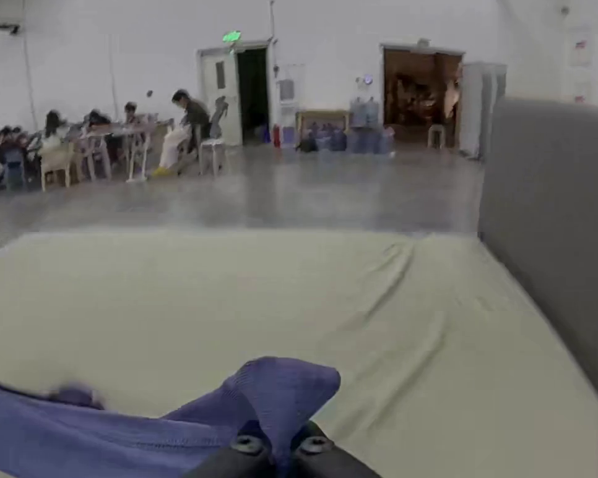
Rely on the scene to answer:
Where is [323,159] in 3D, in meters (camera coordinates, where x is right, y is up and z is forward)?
(0.393, 1.260, 5.513)

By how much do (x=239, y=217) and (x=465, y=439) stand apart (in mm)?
2784

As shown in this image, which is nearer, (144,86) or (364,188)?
(364,188)

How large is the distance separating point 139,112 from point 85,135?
6.968 ft

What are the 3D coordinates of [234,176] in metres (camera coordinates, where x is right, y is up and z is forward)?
(-0.841, 0.837, 4.582)

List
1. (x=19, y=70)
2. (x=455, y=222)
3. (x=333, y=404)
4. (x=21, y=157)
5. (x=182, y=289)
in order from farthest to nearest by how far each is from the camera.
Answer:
1. (x=19, y=70)
2. (x=21, y=157)
3. (x=455, y=222)
4. (x=182, y=289)
5. (x=333, y=404)

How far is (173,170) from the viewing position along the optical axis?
4887mm

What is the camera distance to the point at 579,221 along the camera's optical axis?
1.953 ft

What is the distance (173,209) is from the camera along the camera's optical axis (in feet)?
11.024

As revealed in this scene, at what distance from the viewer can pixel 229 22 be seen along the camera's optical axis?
5.881m

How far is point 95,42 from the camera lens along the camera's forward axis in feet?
19.471

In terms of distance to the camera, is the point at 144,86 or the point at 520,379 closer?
the point at 520,379

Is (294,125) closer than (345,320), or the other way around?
(345,320)

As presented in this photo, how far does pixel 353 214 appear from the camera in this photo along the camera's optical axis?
3145 millimetres

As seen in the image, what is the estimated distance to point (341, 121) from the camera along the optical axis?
6.154m

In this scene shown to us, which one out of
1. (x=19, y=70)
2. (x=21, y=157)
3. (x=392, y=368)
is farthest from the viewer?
(x=19, y=70)

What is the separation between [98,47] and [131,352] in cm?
788.7

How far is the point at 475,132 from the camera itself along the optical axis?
18.707 ft

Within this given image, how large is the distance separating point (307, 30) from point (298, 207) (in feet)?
14.622

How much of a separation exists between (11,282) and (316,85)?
20.800ft

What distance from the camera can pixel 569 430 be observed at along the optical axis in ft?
1.388

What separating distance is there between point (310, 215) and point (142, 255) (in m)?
2.140

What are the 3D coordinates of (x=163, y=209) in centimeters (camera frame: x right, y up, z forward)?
(-135.9, 31.6, 336.3)
